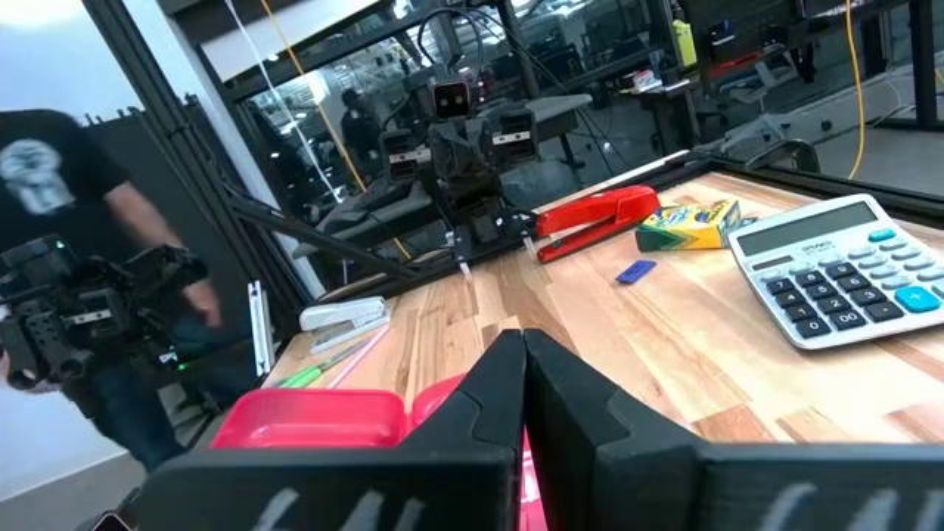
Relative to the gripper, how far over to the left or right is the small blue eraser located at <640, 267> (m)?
0.164 m to the right
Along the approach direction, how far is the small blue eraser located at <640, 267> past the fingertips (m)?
0.396 m
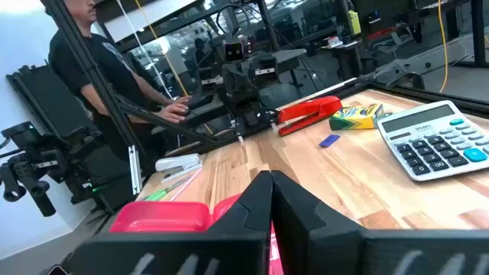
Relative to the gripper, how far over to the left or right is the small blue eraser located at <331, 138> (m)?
0.164 m to the right
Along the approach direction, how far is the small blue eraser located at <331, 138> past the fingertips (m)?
0.396 m
